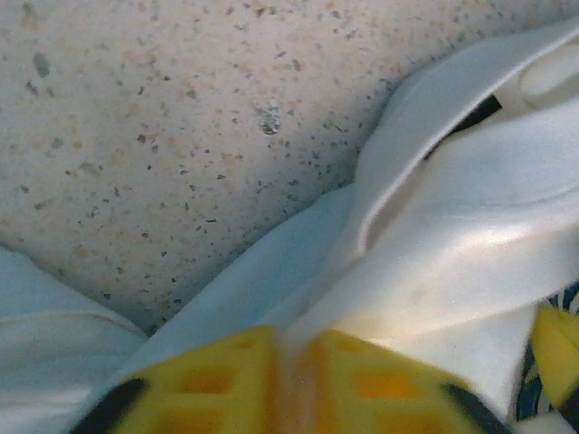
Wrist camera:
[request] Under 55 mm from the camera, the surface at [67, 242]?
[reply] no
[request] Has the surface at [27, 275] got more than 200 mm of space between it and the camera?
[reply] no
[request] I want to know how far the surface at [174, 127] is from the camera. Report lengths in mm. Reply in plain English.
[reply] In camera coordinates, the surface at [174, 127] has a depth of 105 mm.
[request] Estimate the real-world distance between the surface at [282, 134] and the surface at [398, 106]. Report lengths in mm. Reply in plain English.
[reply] The 3D distance between the surface at [282, 134] and the surface at [398, 106] comes to 42 mm.
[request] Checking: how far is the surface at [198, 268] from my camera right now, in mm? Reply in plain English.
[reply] The surface at [198, 268] is at a depth of 120 mm.
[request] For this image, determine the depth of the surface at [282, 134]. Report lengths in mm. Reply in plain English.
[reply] From where the picture was taken, the surface at [282, 134] is about 118 mm away.
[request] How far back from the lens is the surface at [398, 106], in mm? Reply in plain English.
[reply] Looking through the camera, the surface at [398, 106] is about 122 mm away.
